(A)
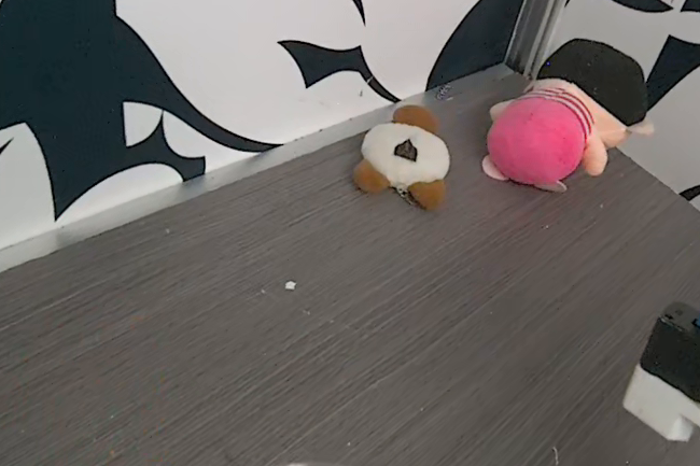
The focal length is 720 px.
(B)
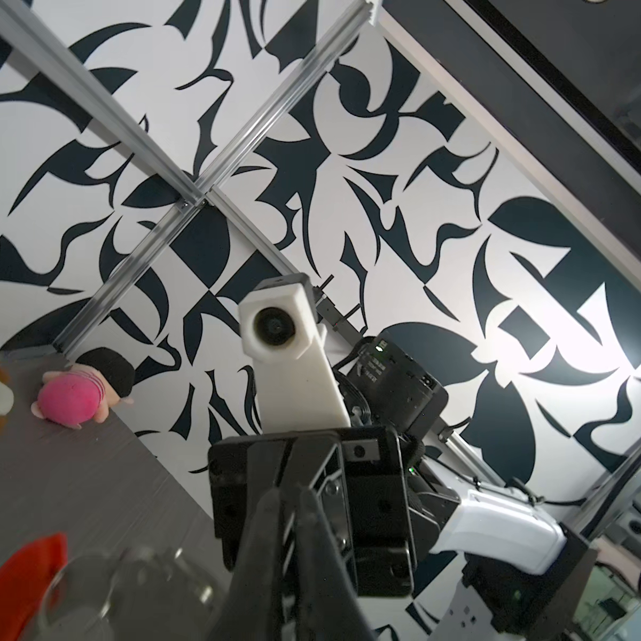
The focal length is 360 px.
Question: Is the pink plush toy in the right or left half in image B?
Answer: left

